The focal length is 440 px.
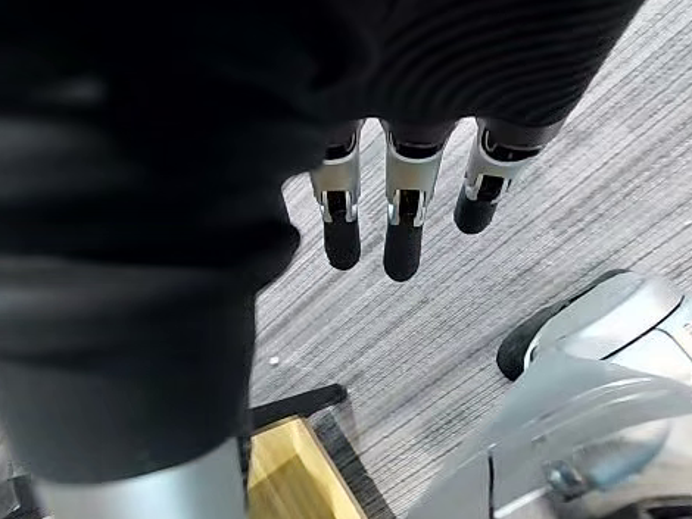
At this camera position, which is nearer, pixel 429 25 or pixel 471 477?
pixel 429 25

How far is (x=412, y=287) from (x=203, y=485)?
20.26 inches

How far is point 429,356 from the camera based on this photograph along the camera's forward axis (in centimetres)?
54.3

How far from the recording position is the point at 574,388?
0.16 metres

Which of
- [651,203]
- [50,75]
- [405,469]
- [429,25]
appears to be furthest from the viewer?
[405,469]

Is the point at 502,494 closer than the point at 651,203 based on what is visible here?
Yes

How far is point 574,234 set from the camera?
48.8cm

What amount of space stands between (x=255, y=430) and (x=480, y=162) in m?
0.39

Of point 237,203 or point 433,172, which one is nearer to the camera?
point 237,203

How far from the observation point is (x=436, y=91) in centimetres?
7.5

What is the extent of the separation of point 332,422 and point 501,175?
52.2 centimetres

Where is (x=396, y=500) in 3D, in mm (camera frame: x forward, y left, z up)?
(540, -64, -310)

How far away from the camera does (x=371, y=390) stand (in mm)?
571

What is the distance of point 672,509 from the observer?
7.5 cm

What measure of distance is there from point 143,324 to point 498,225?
0.52 m

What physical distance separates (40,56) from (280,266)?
33 millimetres

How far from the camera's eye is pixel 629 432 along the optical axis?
0.314ft

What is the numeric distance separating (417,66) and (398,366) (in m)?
0.52

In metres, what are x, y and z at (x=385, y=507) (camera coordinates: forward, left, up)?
(0.546, -0.050, -0.323)

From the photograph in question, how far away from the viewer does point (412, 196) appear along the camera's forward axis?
6.24 inches

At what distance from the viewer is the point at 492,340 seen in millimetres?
513

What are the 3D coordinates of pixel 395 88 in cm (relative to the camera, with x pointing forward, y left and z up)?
(7.3, -0.8, 2.7)

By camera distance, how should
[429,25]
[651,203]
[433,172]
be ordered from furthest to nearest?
[651,203], [433,172], [429,25]
